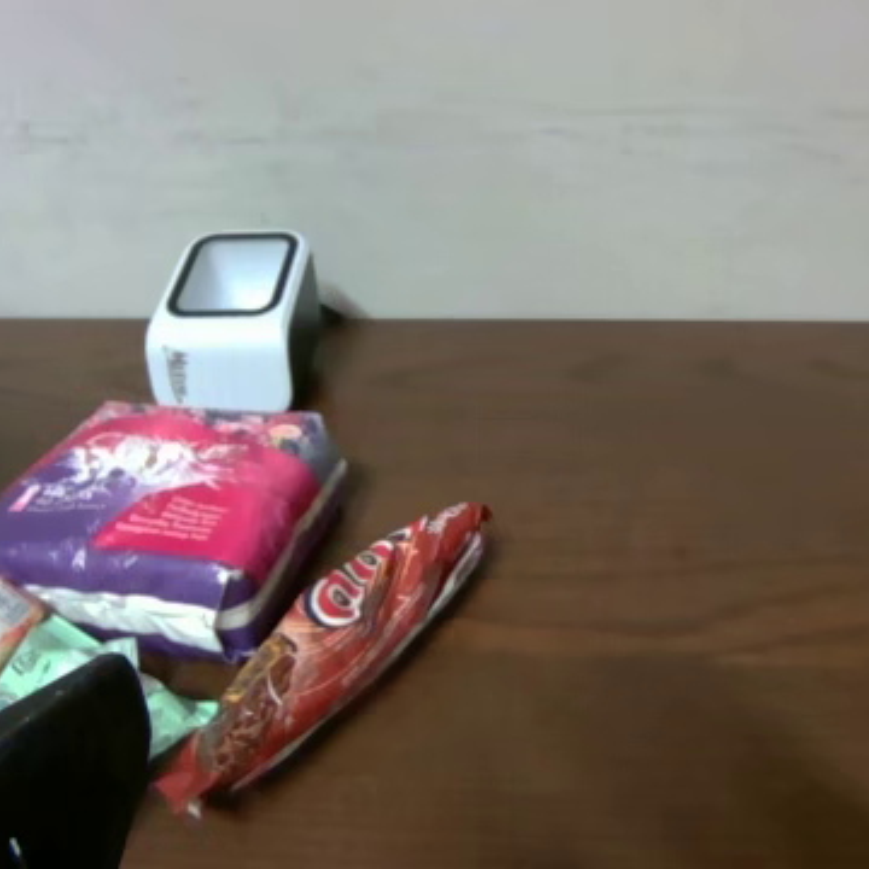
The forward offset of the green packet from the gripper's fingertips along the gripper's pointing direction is 152 millimeters.
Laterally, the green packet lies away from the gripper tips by 172 millimeters to the left.
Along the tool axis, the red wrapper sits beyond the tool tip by 168 millimeters.
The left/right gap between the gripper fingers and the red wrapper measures 65 millimeters to the left.
